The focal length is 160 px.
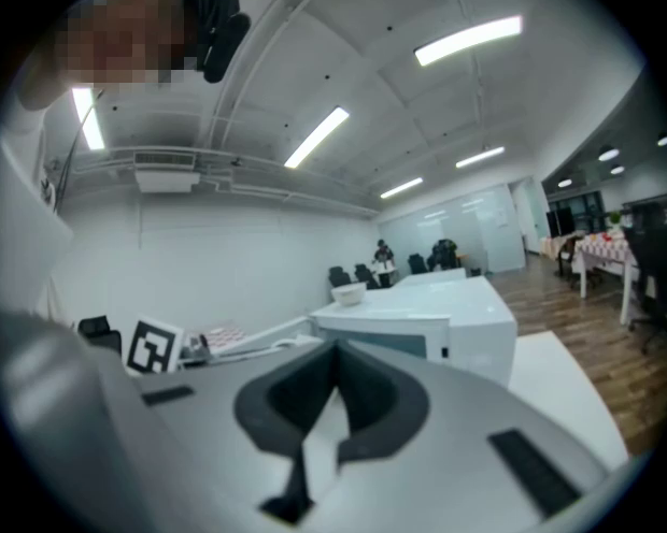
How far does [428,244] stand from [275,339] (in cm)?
523.5

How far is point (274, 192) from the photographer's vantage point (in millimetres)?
2955

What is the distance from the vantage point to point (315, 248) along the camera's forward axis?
3.900 m

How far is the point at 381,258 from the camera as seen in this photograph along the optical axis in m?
4.040

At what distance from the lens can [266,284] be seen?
2.977 meters

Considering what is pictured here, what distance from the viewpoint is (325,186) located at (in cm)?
409.2

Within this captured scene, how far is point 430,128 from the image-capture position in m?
2.644

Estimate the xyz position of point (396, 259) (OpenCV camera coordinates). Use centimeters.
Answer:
(215.7, -23.6, 531.3)

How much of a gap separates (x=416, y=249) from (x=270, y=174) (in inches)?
181.55

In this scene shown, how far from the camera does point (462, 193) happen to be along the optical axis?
3.643 metres

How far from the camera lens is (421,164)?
156.64 inches

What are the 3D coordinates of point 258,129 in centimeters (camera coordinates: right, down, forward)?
(-130.7, -236.8, 213.9)

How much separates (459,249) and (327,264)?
3.734 metres

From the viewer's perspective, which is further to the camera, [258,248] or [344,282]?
[344,282]

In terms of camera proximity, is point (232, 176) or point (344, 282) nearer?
point (232, 176)

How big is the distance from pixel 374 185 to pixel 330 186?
1739 millimetres

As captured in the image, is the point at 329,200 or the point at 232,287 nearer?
the point at 232,287
